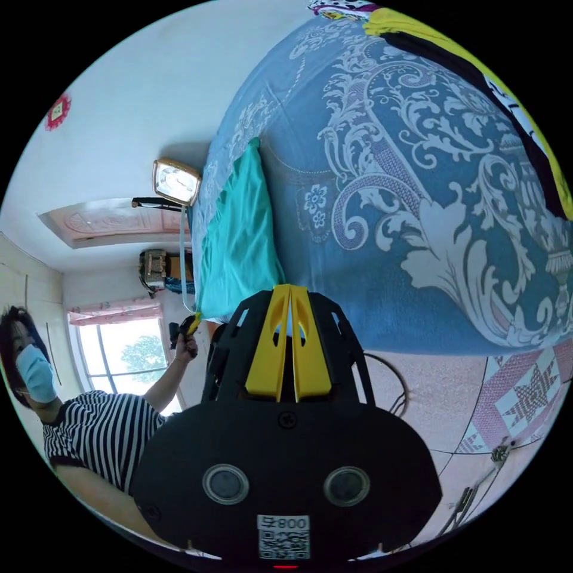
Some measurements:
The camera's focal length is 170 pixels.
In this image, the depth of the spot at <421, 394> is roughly 0.532 m.
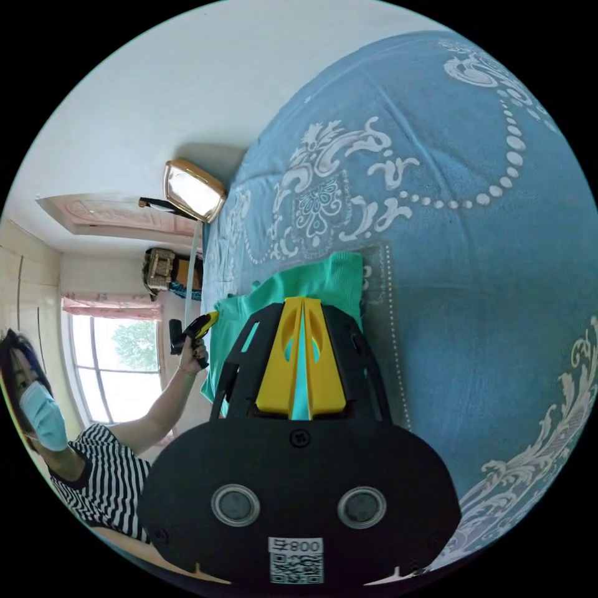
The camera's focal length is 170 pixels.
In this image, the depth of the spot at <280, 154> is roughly 0.329 m.
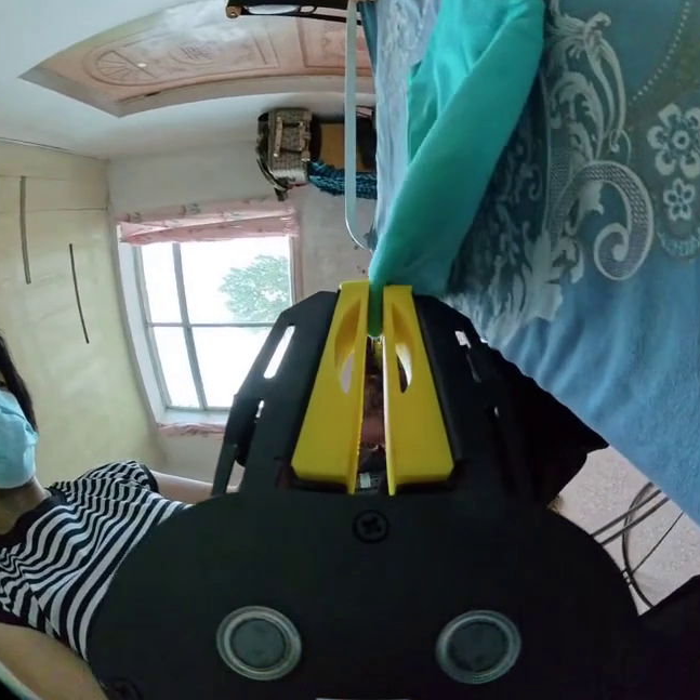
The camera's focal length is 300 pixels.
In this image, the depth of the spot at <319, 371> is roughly 0.084 m.
